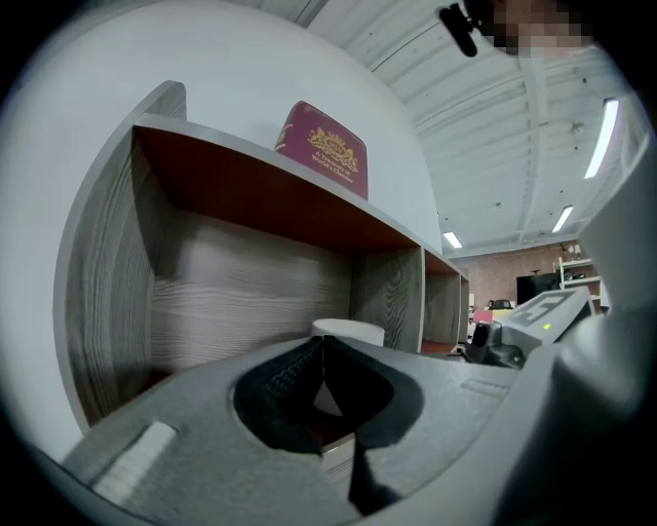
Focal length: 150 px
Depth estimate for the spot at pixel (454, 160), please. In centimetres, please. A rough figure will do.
About 137 centimetres.
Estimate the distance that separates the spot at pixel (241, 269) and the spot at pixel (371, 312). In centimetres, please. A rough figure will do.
About 20 centimetres.
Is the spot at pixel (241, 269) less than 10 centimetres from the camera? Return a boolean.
False
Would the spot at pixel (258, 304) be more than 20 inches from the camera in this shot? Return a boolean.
False
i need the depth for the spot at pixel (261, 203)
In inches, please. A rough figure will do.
About 5 inches.
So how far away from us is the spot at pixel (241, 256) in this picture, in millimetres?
About 186 millimetres.
